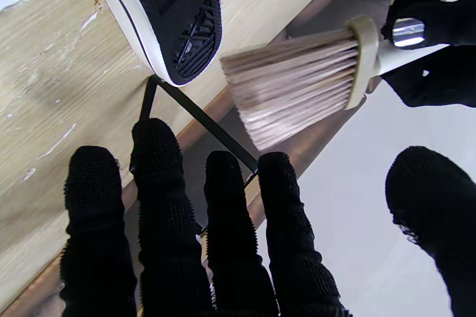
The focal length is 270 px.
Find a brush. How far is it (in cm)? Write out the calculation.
Location: (298, 80)
Edges: (236, 107), (419, 21)
Size in the image = √((419 − 236)² + (107 − 21)²) = 202 px
True size ≈ 10.6 cm
Depth = focal length × true size ÷ size in the image = 270 × 10.6 ÷ 202 = 14.2 cm
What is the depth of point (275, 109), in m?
0.154
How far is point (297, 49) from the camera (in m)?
0.143
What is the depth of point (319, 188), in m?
0.500
